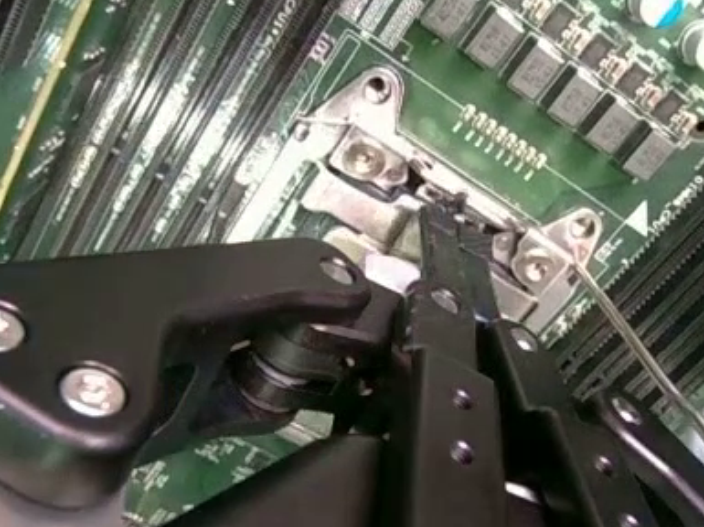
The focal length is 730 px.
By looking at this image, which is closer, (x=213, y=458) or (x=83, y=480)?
(x=83, y=480)

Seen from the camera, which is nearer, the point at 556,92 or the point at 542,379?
the point at 542,379

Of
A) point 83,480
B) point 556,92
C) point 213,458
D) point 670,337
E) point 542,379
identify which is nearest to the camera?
point 83,480

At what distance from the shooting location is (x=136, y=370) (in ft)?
0.252

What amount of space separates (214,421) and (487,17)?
3.50 inches

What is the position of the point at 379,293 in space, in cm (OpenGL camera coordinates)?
(0.5, -0.5, -12.9)

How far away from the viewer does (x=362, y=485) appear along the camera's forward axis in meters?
0.082

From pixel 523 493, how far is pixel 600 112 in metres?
0.082

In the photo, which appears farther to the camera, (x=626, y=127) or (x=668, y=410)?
(x=668, y=410)

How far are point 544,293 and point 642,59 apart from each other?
56 mm

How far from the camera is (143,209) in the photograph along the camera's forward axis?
0.163 meters

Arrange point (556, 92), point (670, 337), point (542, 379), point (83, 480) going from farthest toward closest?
point (670, 337) → point (556, 92) → point (542, 379) → point (83, 480)

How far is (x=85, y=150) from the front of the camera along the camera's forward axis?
157 millimetres

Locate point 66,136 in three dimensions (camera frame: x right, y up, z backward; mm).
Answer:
(-60, 27, -157)

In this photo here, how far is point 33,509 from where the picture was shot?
0.224ft

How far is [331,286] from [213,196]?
2.34 inches

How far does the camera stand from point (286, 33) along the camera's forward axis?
0.476 ft

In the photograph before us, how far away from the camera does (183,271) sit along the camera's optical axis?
97 millimetres

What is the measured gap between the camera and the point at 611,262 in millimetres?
167

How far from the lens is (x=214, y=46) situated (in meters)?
0.147

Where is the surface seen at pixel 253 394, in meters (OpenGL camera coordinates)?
(-0.015, -0.020, -0.112)

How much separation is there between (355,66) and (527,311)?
7.0cm

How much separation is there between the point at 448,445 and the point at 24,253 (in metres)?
0.123
